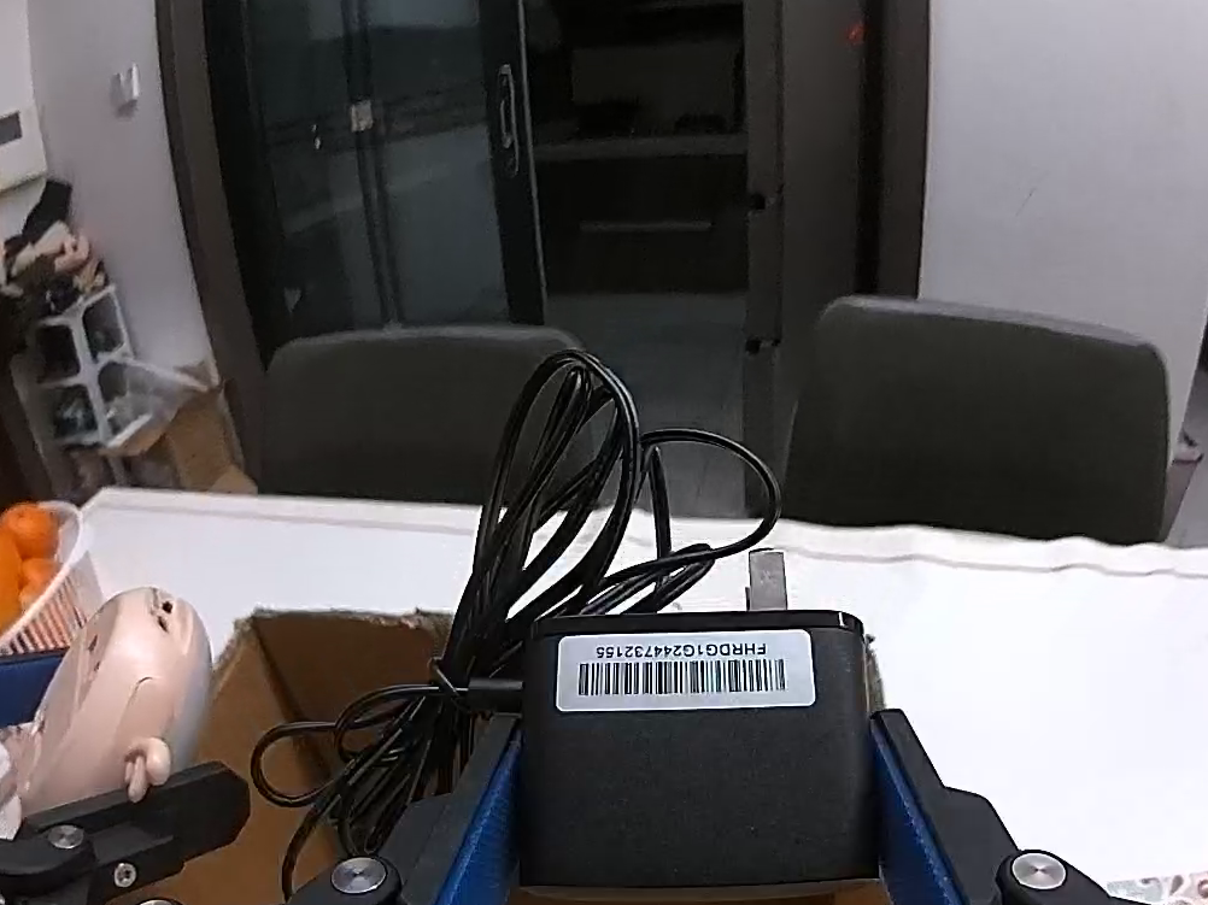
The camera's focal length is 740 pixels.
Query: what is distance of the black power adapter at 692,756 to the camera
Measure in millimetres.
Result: 98
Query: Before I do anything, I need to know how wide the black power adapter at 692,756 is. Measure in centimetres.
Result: 5.0
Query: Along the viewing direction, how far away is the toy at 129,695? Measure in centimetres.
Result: 11.5
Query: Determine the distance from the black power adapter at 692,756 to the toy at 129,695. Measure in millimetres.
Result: 114
